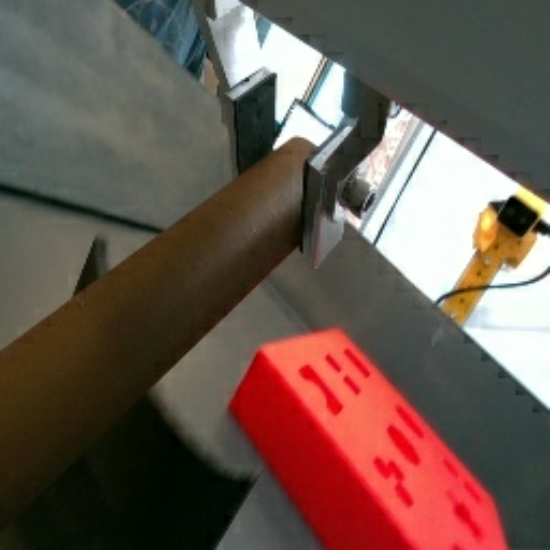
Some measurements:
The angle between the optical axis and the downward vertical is 76°.
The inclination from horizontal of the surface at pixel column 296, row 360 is 1°.
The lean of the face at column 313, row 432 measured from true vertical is 2°.
